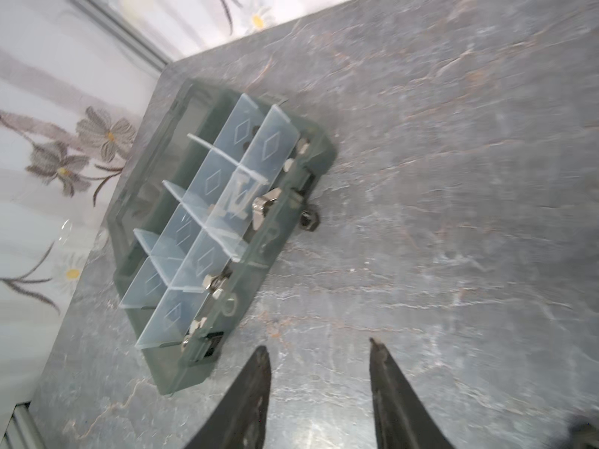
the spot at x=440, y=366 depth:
185 mm
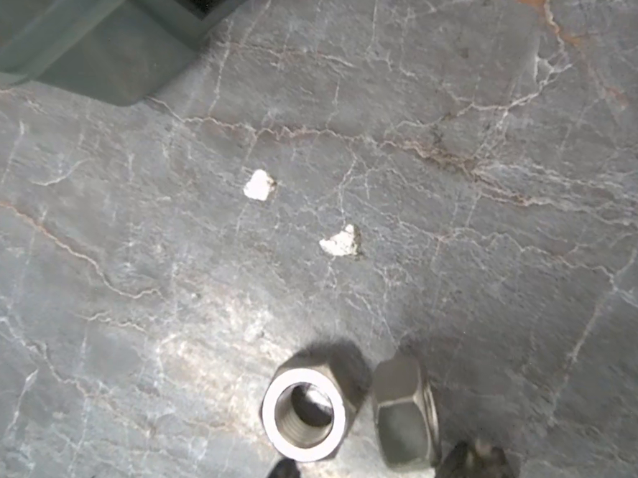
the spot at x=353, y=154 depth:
141 mm
